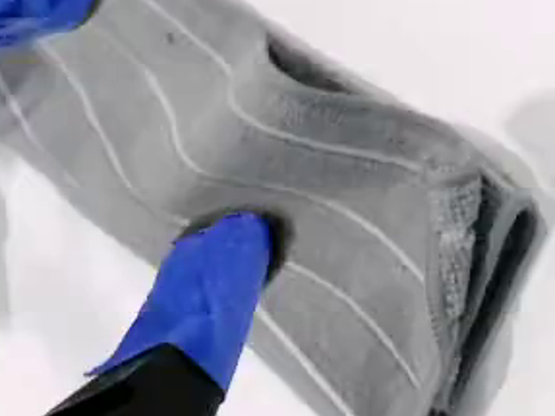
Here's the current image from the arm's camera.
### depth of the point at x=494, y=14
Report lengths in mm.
The camera is 222 millimetres from the point at x=494, y=14.

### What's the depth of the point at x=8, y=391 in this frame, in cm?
That's 40.5 centimetres.

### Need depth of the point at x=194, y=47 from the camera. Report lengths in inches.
10.9 inches or so.

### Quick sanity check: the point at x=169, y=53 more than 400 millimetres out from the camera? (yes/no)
No.

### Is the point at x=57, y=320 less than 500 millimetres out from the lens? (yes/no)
Yes.

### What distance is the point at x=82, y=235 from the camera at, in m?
Roughly 0.351 metres from the viewpoint.

